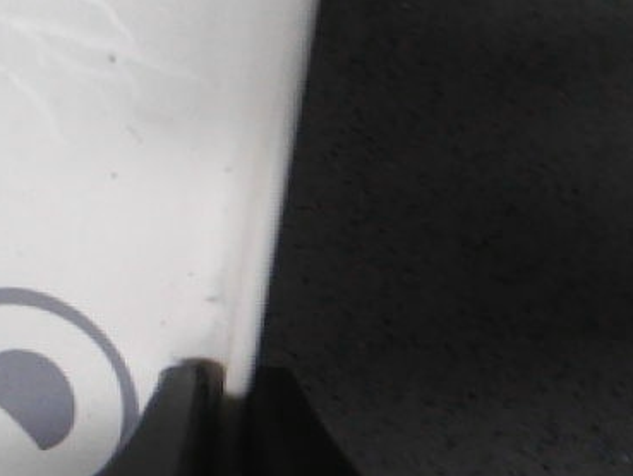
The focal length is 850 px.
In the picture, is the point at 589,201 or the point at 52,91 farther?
the point at 589,201

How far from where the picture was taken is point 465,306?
304mm

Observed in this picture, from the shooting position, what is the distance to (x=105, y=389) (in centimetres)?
13.3

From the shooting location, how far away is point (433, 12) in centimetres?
30.8

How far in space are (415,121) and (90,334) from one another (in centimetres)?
19.9

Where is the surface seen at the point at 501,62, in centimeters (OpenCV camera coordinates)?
(6.5, -6.2, 30.8)

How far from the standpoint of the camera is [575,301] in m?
0.30

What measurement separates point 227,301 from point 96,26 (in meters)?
0.05

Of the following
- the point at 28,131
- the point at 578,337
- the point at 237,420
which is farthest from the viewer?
the point at 578,337

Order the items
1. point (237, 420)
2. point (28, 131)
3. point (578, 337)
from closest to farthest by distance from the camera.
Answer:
point (237, 420) < point (28, 131) < point (578, 337)

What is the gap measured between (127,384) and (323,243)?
0.590 feet

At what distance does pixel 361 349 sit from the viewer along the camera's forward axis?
307 millimetres

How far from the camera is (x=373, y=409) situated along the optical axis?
30.8 cm

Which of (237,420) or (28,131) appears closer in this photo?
(237,420)

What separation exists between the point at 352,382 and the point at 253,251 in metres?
0.19

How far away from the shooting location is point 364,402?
12.12 inches

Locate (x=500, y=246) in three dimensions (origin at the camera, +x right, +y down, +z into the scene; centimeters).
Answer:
(6.3, 0.3, 30.5)

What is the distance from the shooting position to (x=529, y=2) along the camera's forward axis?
307mm

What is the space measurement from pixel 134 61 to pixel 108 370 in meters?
0.05

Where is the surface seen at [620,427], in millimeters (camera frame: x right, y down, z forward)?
(100, 63, 300)

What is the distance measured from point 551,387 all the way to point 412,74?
11.8 centimetres

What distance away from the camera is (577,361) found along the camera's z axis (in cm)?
30.2

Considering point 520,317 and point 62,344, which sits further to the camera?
point 520,317
